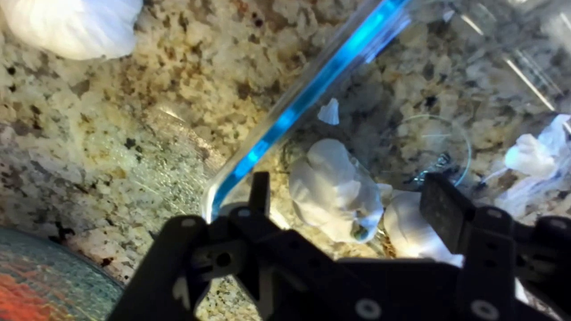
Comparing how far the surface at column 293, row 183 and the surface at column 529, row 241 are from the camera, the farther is the surface at column 293, row 183.
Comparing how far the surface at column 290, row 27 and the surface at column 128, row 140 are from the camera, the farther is the surface at column 128, row 140.
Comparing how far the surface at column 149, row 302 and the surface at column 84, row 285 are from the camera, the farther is the surface at column 84, row 285.
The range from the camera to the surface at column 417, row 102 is seventeen centimetres.
